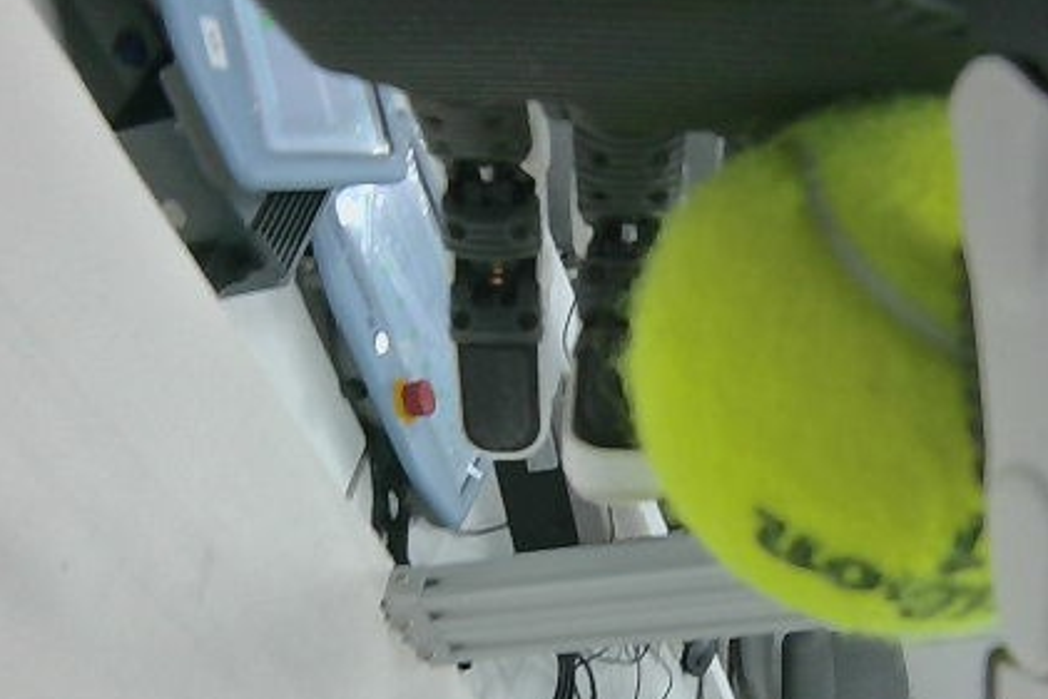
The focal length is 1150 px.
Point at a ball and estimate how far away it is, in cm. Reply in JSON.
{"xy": [800, 349], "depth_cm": 10.0}
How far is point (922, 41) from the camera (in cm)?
9.0
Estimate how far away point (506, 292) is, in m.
0.20
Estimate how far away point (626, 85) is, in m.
0.10
